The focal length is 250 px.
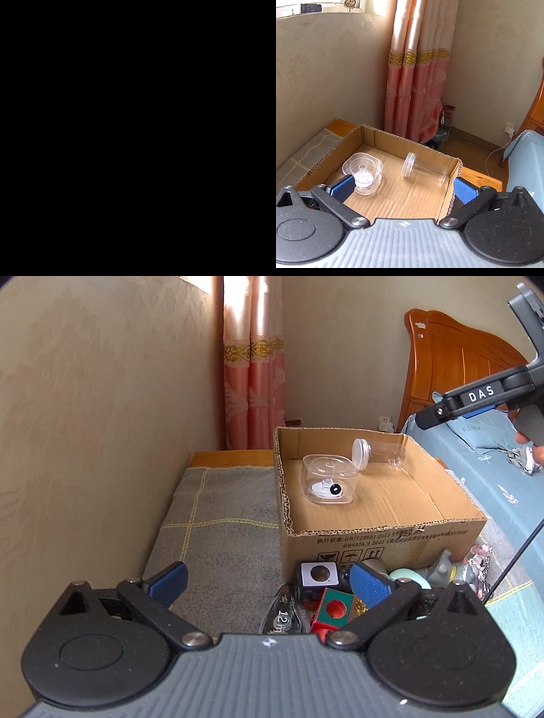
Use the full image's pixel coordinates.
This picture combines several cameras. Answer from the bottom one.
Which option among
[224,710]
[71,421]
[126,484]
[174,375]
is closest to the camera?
[224,710]

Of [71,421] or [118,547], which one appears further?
[118,547]

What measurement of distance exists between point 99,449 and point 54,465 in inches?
2.39

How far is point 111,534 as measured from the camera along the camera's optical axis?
216 millimetres

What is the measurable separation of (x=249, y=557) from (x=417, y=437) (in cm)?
118.2

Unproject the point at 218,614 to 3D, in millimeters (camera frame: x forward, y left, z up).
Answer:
(230, 50, -107)

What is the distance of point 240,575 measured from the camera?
0.866 ft

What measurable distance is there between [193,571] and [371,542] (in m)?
0.188

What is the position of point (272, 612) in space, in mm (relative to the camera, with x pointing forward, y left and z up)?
(225, -3, -101)

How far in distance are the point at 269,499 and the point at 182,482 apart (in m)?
0.151

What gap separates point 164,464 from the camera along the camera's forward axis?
1.160ft

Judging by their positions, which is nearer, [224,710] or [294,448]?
[224,710]

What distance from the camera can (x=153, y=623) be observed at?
6.6 centimetres

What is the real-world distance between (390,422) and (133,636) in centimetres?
161.7

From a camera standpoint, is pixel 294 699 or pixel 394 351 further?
pixel 394 351

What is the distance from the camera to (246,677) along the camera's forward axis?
0.152 feet

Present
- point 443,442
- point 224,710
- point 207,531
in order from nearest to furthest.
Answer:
point 224,710 → point 207,531 → point 443,442

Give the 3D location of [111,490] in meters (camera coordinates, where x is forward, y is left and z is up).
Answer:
(0.216, 0.156, 0.014)

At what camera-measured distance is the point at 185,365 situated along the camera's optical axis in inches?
15.92

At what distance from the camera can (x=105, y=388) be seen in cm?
18.6

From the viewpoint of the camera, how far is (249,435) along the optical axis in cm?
75.5

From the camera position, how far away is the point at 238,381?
63.8cm

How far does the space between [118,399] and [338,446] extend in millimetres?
350
